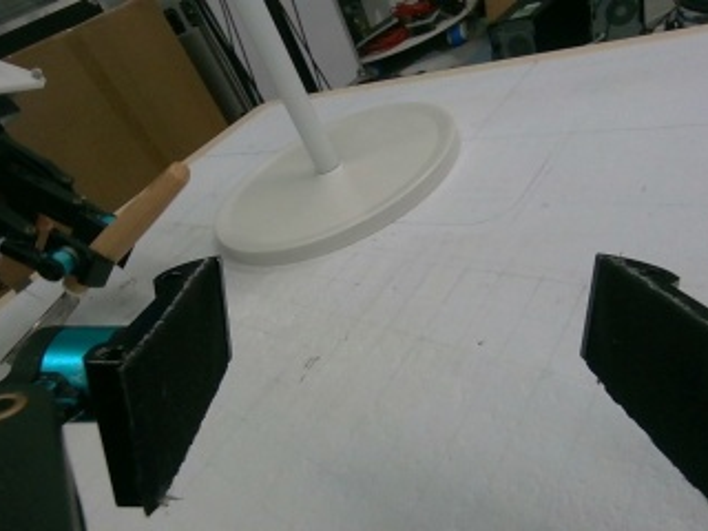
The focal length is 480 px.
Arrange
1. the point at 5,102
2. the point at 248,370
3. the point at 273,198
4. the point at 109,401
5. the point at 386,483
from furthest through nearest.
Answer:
the point at 273,198 > the point at 5,102 > the point at 248,370 > the point at 386,483 > the point at 109,401

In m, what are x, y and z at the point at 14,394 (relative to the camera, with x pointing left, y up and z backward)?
(0.043, -0.016, -0.061)

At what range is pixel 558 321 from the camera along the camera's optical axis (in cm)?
19.7

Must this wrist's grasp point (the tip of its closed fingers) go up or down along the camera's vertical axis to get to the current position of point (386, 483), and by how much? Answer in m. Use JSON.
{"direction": "down", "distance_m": 0.072}

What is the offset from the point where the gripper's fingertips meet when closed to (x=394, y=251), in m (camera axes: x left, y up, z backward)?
(-0.015, 0.015, -0.172)

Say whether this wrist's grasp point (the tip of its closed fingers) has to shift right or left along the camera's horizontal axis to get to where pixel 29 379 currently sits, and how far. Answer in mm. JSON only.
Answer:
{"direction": "left", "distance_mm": 56}

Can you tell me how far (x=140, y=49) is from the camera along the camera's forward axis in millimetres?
1913

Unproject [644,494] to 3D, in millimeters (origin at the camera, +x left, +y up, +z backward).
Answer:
(-85, -67, -138)

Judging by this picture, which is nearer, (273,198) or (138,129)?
(273,198)

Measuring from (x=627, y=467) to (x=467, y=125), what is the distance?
28.9 cm

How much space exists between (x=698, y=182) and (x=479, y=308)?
0.12m

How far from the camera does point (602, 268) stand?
0.09 meters

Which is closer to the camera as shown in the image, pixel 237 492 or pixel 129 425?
pixel 129 425

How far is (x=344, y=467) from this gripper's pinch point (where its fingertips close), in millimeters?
103

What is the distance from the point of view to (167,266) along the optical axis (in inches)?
15.68

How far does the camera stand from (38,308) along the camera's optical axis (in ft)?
1.45

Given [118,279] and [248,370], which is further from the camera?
[118,279]

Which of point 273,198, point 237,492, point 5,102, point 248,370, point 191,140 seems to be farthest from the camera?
point 191,140

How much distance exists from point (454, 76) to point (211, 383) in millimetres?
455

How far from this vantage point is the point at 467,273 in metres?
0.24

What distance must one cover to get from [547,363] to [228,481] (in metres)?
0.14

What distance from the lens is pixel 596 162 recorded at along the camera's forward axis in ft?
0.89

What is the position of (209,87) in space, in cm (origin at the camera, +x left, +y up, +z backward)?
(65.7, 80.8, -217.3)

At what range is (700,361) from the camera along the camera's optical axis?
0.07 m

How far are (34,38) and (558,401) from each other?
2.19 metres

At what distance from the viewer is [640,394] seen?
0.08 m

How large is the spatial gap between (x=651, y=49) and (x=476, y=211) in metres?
0.20
